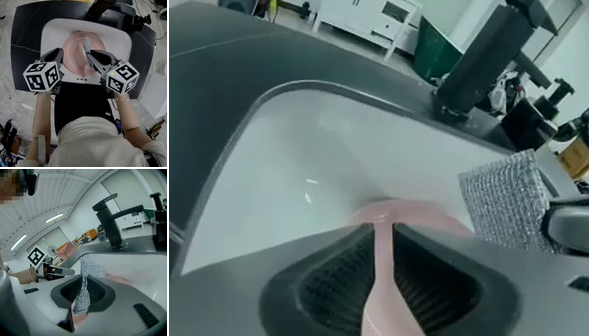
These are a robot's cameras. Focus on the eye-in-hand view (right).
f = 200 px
1. Tell me the distance from the camera to the scrubber near (505,200).
Options: 8 centimeters | 13 centimeters | 23 centimeters | 39 centimeters
13 centimeters
2. At what distance from the camera does the angular black faucet near (489,62) appear?
Options: 29 centimeters | 19 centimeters
19 centimeters
3. Say which is nearer to the lens: the surface at (422,31) or the surface at (262,51).
Options: the surface at (422,31) | the surface at (262,51)
the surface at (262,51)
4. Compared to the surface at (222,39), how much farther from the lens is the surface at (467,31)?
Options: 123 centimeters | 42 centimeters | 211 centimeters | 72 centimeters
211 centimeters
